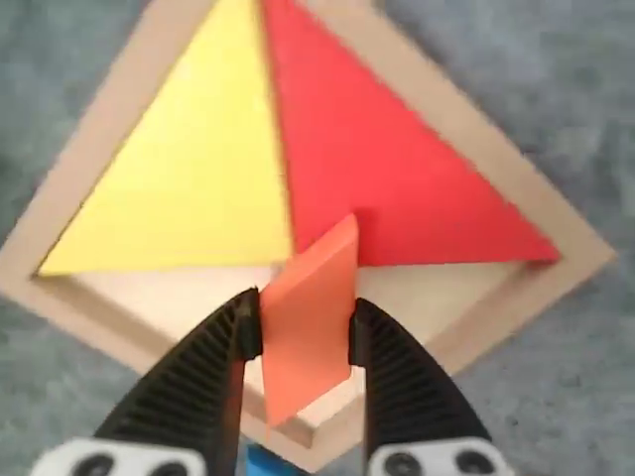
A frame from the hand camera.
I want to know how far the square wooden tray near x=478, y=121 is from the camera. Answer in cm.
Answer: approx. 10.6cm
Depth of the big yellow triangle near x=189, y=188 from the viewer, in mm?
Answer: approx. 113mm
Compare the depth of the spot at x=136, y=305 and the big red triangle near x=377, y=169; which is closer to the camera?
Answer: the big red triangle near x=377, y=169
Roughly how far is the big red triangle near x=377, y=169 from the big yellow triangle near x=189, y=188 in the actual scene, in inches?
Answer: approx. 1.9in
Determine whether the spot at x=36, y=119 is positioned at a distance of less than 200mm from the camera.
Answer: yes
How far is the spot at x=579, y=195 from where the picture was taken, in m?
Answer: approx. 0.123m
